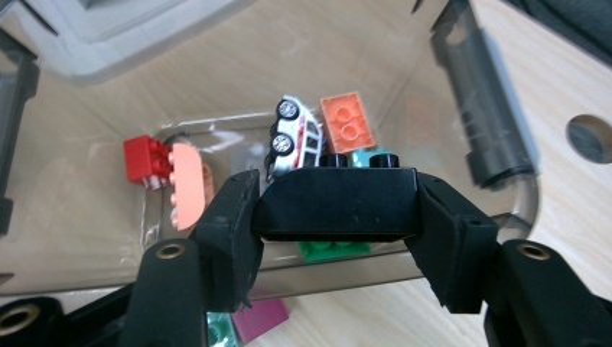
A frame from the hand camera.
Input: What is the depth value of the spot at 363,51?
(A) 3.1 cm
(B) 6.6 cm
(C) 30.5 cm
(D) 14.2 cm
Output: (C)
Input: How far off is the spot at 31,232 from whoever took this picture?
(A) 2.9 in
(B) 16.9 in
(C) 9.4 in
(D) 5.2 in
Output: (C)
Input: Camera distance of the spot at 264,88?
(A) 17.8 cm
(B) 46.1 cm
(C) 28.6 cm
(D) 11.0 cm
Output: (C)
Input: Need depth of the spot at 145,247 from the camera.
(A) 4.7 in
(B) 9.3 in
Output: (B)
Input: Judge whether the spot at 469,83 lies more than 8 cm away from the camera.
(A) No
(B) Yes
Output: (B)
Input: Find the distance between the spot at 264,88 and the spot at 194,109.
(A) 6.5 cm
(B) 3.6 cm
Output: (A)
